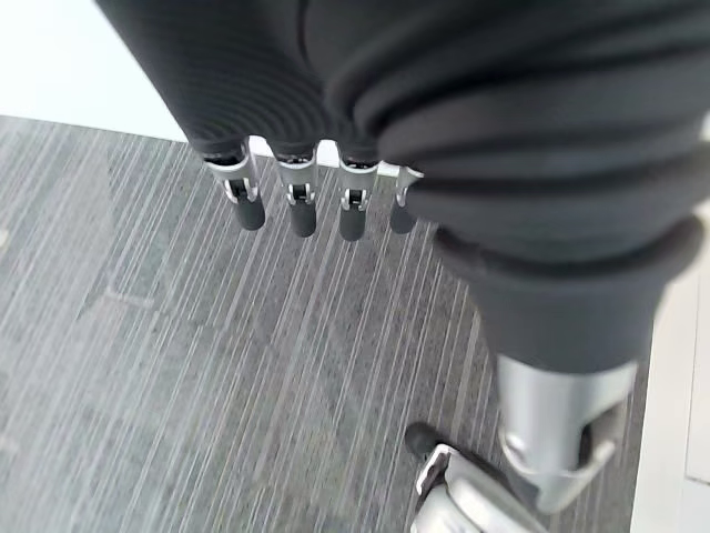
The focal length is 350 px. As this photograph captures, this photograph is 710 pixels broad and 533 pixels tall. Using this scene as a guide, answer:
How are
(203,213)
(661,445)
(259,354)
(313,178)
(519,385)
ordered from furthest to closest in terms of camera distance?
(203,213) → (259,354) → (661,445) → (313,178) → (519,385)

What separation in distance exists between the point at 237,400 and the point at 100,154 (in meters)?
0.712

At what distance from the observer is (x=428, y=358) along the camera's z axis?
622 millimetres

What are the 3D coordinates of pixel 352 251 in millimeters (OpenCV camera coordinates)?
(-22, -73, 702)

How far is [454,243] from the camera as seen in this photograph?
0.070 metres

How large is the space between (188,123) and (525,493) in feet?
0.579

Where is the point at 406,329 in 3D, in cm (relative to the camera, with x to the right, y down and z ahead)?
(8.2, 7.8, 64.3)

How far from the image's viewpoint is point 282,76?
0.232 ft

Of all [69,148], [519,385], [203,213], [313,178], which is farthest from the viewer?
[69,148]

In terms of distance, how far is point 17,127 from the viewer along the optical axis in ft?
3.046

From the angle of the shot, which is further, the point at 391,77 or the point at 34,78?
the point at 34,78

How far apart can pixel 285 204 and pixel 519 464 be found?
70.8 centimetres

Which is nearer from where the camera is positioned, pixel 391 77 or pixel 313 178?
pixel 391 77

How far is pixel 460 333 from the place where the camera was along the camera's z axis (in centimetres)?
62.3

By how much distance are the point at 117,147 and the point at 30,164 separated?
0.838ft

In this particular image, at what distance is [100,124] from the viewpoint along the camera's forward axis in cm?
87.7

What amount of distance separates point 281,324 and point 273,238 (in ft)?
0.618

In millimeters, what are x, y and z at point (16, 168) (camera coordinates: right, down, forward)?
(-906, -312, 894)

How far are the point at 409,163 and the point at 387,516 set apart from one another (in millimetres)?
637

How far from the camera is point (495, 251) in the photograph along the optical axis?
0.061m

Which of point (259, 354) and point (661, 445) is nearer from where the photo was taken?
point (661, 445)

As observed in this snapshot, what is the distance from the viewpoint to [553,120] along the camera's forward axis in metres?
0.044

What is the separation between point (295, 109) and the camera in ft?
0.268
